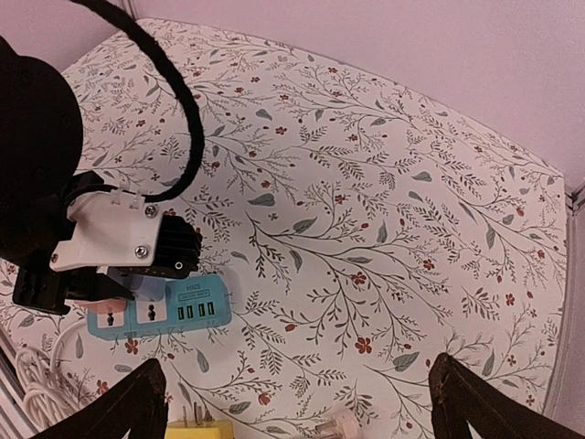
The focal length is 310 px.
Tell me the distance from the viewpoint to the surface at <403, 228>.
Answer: 37.4 centimetres
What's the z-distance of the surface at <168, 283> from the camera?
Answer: 30.0 centimetres
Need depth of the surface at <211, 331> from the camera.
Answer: 30.6 centimetres
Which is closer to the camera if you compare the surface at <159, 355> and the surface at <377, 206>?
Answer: The surface at <159, 355>
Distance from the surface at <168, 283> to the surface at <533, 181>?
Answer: 57.1 centimetres
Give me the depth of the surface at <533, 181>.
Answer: 42.6 centimetres
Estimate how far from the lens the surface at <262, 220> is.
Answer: 37.4 centimetres
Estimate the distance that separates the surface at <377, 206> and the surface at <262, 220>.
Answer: 14.6 centimetres
